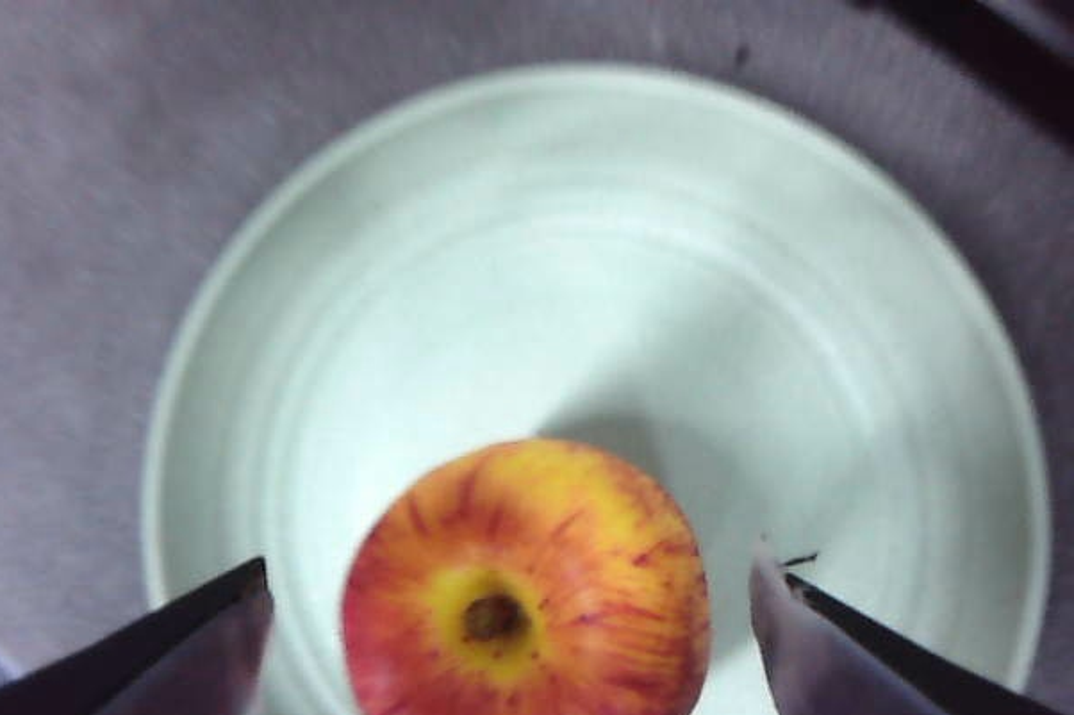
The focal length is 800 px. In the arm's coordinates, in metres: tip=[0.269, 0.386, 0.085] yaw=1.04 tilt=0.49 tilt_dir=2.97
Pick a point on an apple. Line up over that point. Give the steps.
Apple: pixel (525, 614)
Going straight down, the gripper lands at: (519, 579)
Offset right in the picture ≈ 0.001 m
Offset up in the picture ≈ -0.005 m
Picture right, in the arm's axes = (cos(yaw), sin(yaw)) = (cos(1.04), sin(1.04)) = (0.506, 0.862)
Picture up, in the arm's axes = (-sin(yaw), cos(yaw)) = (-0.862, 0.506)
Move = offset right × picture right + offset up × picture up = 0.001 × (0.506, 0.862) + (-0.005) × (-0.862, 0.506) = (0.005, -0.002) m
New position = tip + move = (0.269, 0.386) + (0.005, -0.002) = (0.274, 0.384) m
Length of the move = √(0.005² + (-0.002)²) = 0.005 m
Lined up before moving (within 0.02 m)? 0.005 < 0.02, so yes
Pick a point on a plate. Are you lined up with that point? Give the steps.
Plate: pixel (636, 262)
Going straight down, the gripper lands at: (519, 579)
Offset right in the picture ≈ 0.018 m
Offset up in the picture ≈ 0.071 m
Picture right, in the arm's axes = (cos(yaw), sin(yaw)) = (cos(1.04), sin(1.04)) = (0.506, 0.862)
Picture up, in the arm's axes = (-sin(yaw), cos(yaw)) = (-0.862, 0.506)
Move = offset right × picture right + offset up × picture up = 0.018 × (0.506, 0.862) + 0.071 × (-0.862, 0.506) = (-0.052, 0.051) m
New position = tip + move = (0.269, 0.386) + (-0.052, 0.051) = (0.217, 0.437) m
Length of the move = √((-0.052)² + 0.051²) = 0.073 m
Lined up (within 0.02 m)? 0.073 ≥ 0.02, so no
